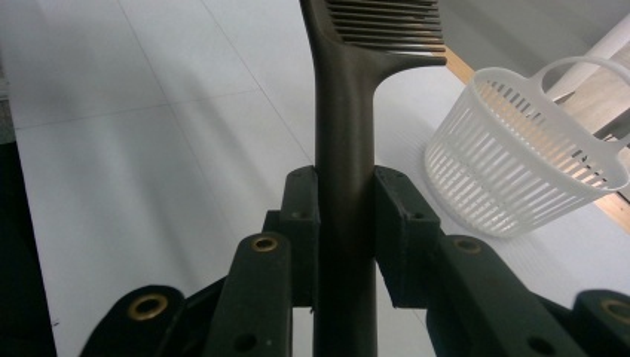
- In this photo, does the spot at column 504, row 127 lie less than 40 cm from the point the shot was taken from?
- Yes.
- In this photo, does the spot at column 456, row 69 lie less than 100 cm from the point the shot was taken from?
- Yes.
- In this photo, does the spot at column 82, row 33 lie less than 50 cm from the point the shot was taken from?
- Yes.
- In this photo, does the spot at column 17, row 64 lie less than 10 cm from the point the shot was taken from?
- No.
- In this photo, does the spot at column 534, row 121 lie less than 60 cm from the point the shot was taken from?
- Yes.
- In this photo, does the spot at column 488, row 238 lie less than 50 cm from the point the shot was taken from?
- Yes.
